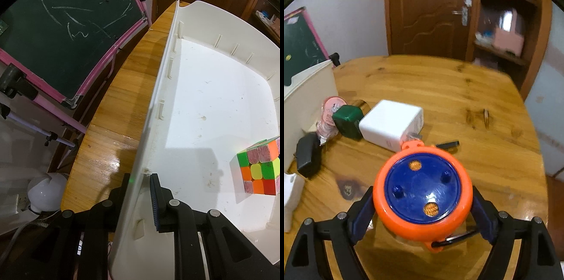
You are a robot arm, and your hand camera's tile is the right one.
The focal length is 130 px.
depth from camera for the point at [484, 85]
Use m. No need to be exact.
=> Depth: 0.26 m.
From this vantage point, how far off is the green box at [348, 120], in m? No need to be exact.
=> The depth is 0.13 m.
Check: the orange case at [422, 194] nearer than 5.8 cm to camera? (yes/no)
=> no
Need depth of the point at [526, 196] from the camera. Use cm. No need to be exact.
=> 11 cm, roughly.
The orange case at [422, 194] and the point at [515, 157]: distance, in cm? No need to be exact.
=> Looks like 13 cm.
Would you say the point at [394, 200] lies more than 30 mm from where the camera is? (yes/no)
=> yes
